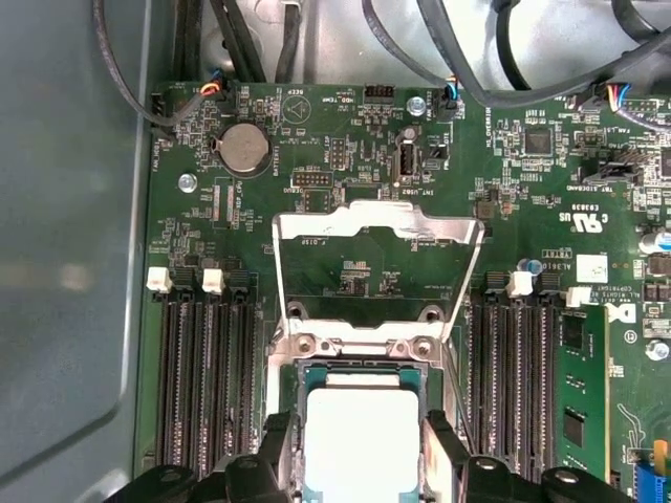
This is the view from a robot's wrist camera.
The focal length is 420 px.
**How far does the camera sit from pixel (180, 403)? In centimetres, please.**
16.5 cm

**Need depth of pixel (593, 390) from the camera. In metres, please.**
0.141 m

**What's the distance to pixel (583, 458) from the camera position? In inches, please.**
5.7 in

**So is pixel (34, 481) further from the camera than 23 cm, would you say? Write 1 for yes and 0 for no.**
0

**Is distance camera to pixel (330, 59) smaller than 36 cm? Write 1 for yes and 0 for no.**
1

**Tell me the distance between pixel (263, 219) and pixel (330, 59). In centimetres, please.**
8.4 cm

